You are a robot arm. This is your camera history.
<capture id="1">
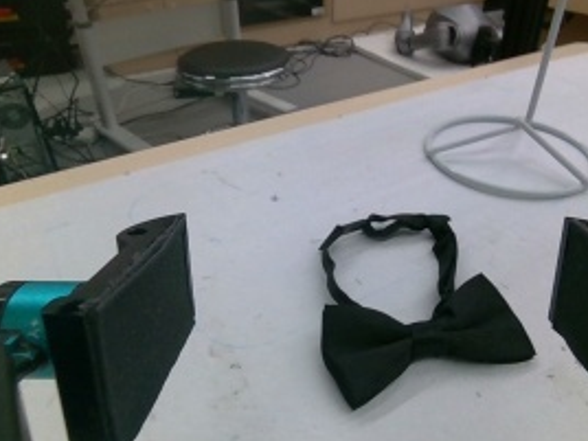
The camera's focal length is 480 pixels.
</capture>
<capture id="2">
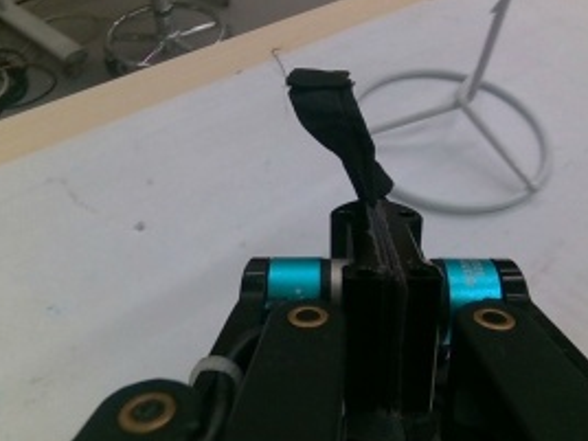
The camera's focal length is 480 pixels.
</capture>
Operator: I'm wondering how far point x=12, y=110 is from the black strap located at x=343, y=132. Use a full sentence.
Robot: The distance from the black strap located at x=343, y=132 to point x=12, y=110 is 1.45 metres.
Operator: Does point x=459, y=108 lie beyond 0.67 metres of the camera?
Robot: No
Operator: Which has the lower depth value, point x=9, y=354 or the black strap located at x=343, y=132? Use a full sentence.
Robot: Between point x=9, y=354 and the black strap located at x=343, y=132, the one closer to the camera is the black strap located at x=343, y=132.
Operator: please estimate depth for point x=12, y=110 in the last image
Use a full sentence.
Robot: The distance between the lens and point x=12, y=110 in the last image is 1.32 metres.
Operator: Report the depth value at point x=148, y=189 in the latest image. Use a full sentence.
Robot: The depth of point x=148, y=189 in the latest image is 0.29 metres.
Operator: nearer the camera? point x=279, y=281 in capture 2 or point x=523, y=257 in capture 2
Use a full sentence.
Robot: Measured from the camera, the closer of point x=279, y=281 in capture 2 and point x=523, y=257 in capture 2 is point x=279, y=281 in capture 2.
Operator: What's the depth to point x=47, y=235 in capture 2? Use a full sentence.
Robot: The camera depth at point x=47, y=235 in capture 2 is 0.27 metres.
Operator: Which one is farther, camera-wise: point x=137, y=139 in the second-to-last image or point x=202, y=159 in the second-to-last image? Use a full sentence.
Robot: Of point x=137, y=139 in the second-to-last image and point x=202, y=159 in the second-to-last image, the one with the larger depth is point x=137, y=139 in the second-to-last image.
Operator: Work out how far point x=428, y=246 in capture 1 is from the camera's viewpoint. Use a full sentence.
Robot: Judging by eye, point x=428, y=246 in capture 1 is 0.29 metres from the camera.
